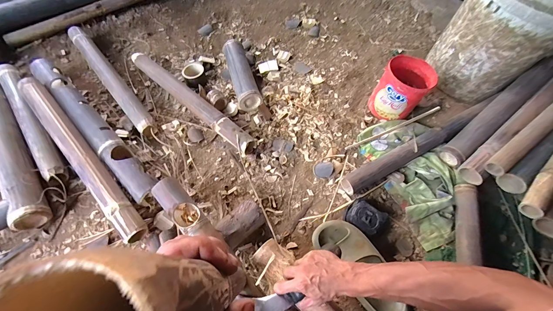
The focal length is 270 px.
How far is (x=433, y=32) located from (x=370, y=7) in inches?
10.98

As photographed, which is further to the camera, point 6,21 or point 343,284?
point 6,21

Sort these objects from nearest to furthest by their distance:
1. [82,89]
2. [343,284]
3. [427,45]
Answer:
[343,284] < [82,89] < [427,45]

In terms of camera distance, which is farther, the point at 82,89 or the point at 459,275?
the point at 82,89

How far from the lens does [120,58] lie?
0.96 m

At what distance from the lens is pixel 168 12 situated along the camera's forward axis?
1093 mm

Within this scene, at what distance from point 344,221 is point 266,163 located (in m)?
0.27

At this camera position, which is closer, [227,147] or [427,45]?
[227,147]

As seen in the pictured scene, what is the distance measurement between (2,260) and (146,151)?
38.5 centimetres

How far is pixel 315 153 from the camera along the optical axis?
0.78 metres

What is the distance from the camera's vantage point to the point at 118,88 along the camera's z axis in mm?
818

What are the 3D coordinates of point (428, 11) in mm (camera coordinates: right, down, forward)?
(601, -568, 1047)

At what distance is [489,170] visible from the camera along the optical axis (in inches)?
25.22

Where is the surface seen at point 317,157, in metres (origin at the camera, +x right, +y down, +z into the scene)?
(0.118, 0.006, 0.769)

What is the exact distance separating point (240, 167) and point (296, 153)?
17.0cm

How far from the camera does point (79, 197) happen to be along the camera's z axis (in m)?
0.68

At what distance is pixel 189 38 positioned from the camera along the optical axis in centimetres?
102.6

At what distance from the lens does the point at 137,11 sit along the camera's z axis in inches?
42.79

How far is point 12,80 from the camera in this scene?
806 mm

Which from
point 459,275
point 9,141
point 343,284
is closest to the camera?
point 459,275

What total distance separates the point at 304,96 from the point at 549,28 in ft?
2.01

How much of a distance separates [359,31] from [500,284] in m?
0.94

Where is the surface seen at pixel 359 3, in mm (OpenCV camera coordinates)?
(356, -650, 1133)
